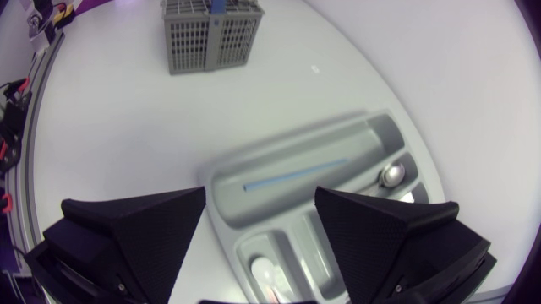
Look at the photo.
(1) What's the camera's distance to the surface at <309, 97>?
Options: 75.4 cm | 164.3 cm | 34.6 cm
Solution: 34.6 cm
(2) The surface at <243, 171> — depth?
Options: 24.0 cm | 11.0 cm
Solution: 24.0 cm
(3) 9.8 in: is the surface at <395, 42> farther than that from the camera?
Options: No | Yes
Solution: Yes
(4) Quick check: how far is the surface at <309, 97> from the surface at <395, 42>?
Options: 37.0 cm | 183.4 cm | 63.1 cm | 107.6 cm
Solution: 37.0 cm
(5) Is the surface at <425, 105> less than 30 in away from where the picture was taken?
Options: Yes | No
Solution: Yes
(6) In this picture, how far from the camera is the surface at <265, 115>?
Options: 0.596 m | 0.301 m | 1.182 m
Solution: 0.301 m
